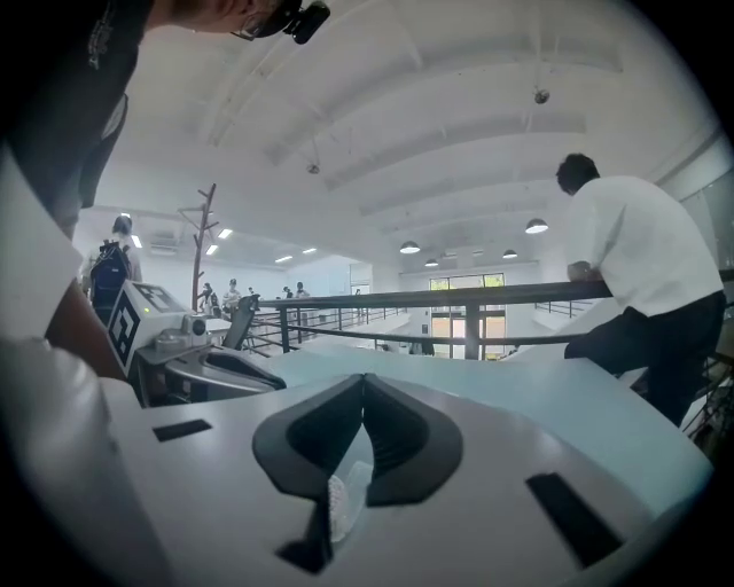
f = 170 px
Need depth of the spot at 388,138 from the camera. Report lengths in m. Digits only. 2.51
From the camera, how far is the spot at 389,360? Report lengths in m. Digits only. 0.66
I want to know how far the spot at 219,174 is from the spot at 389,360. Report lengths in m. Digits only. 3.84
Tell me how far into the scene the spot at 348,178 sits, measured from the camera. Report lengths in m. Digits only. 3.48
Looking at this photo, what's the depth of the spot at 219,174? Report lengths in m. Digits only. 2.17
How far is the spot at 335,261 from me, looking through this camera? Report lengths in m. Digits only. 5.85
How far does the spot at 426,146 lie from the point of view of this shot? Report lengths in m. Digits only. 2.61
